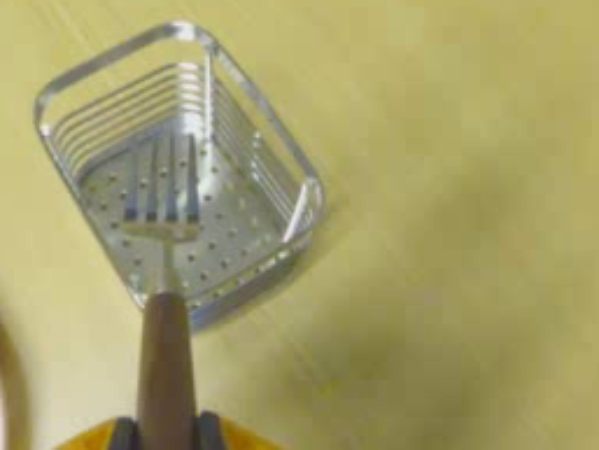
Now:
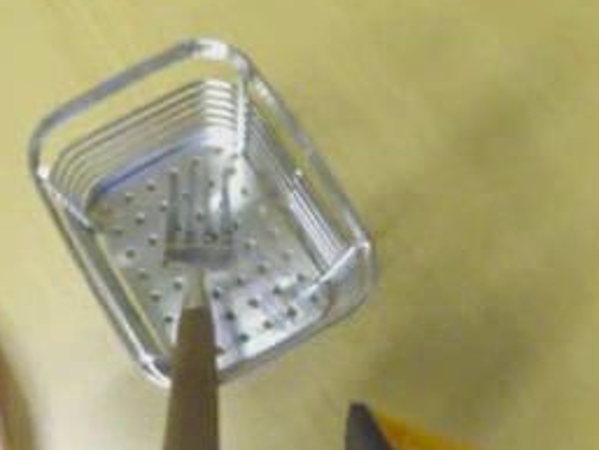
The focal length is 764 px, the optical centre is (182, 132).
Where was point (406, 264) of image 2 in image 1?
[360, 234]
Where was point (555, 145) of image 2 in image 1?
[490, 131]
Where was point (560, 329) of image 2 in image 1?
[504, 290]
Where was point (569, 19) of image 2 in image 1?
[500, 25]
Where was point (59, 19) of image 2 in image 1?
[49, 31]
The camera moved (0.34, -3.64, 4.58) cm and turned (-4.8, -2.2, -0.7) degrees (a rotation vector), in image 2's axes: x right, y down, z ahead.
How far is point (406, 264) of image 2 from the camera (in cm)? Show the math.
Match in image 1: (360, 234)
Lens distortion: too large to triangulate
Estimated depth ≈ 30.4 cm
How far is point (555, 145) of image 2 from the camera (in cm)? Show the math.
Match in image 1: (490, 131)
Lens distortion: too large to triangulate
Estimated depth ≈ 32.0 cm
